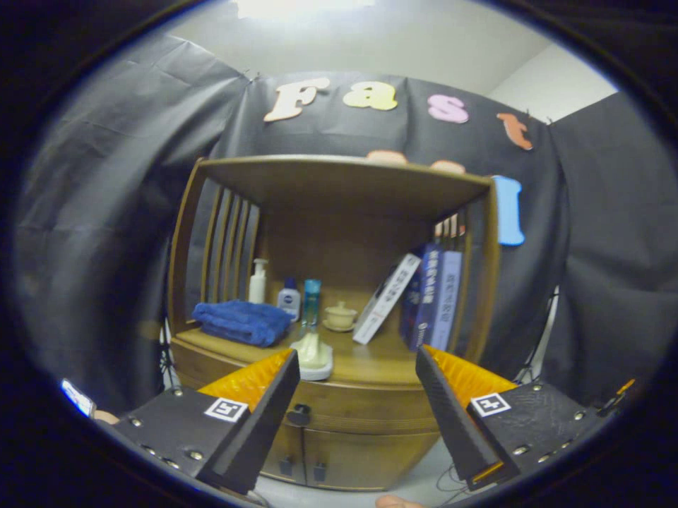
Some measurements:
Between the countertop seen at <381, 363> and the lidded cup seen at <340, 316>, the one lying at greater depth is the lidded cup.
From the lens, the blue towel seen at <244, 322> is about 39cm away.
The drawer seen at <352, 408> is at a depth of 29cm.
